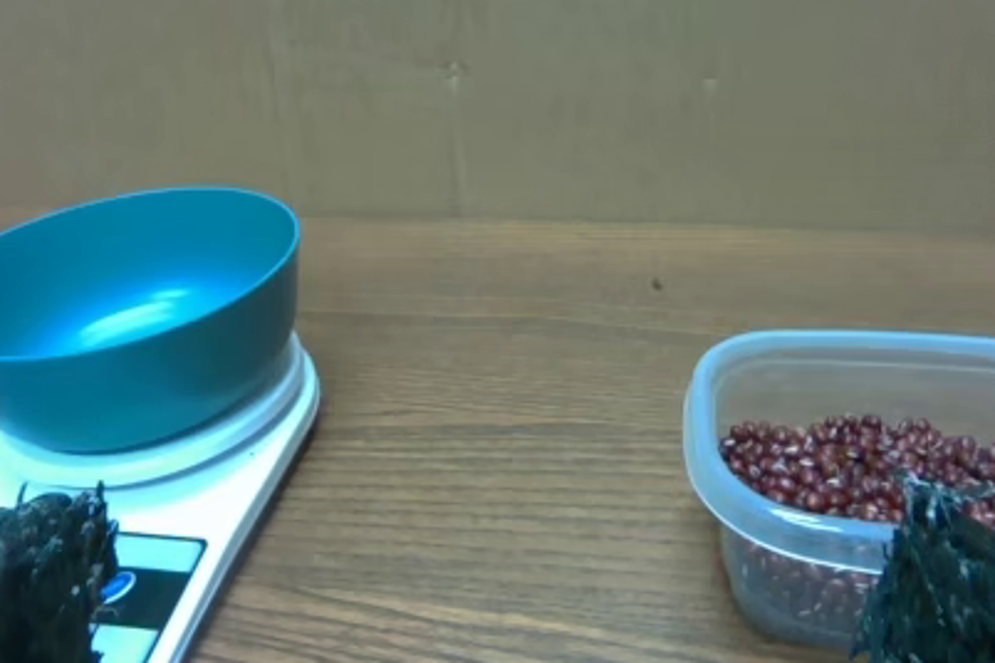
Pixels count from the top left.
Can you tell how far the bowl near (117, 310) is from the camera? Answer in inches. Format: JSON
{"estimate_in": 17.2}
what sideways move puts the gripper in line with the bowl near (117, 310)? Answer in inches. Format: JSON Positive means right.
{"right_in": -8.4}
